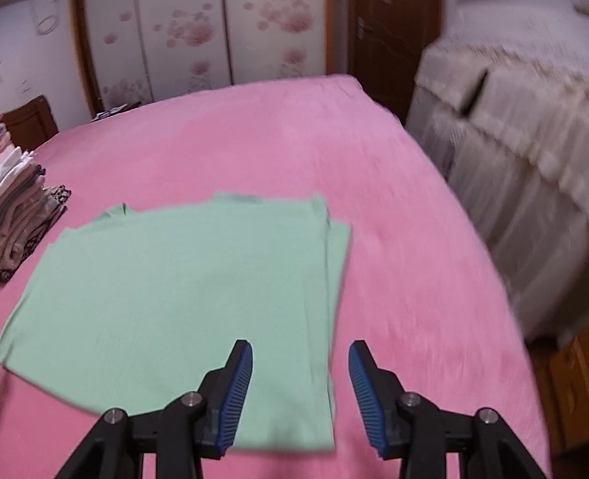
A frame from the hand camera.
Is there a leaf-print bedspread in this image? Nope.
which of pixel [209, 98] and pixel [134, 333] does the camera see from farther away Pixel [209, 98].
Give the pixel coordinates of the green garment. [174, 289]
